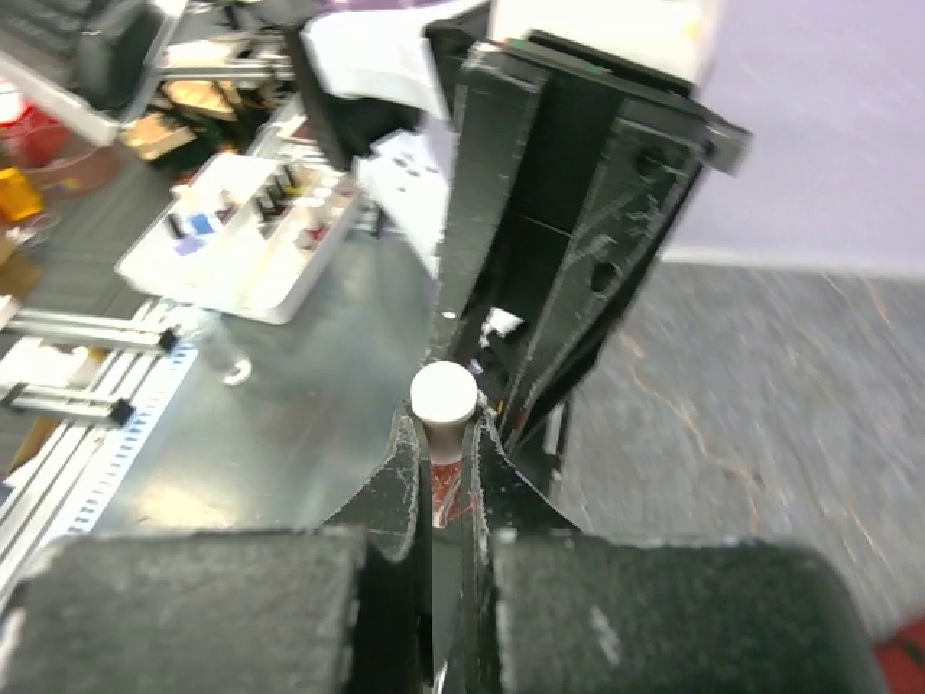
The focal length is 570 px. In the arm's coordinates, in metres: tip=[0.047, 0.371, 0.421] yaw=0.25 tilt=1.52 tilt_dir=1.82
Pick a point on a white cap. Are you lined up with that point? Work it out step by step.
White cap: pixel (444, 393)
Where the gripper would land if lowered straight down: (452, 427)
Offset right in the image ≈ 0.001 m
Offset up in the image ≈ -0.003 m
Image right, in the arm's axes = (cos(yaw), sin(yaw)) = (cos(0.25), sin(0.25)) = (0.969, 0.247)
Image up, in the arm's axes = (-sin(yaw), cos(yaw)) = (-0.247, 0.969)
Move = offset right × image right + offset up × image up = 0.001 × (0.969, 0.247) + (-0.003) × (-0.247, 0.969) = (0.002, -0.003) m
Target = tip + move = (0.047, 0.371) + (0.002, -0.003) = (0.049, 0.368) m
Length of the move = √(0.002² + (-0.003)²) = 0.004 m
Lined up (within 0.02 m)? 0.004 < 0.02, so yes
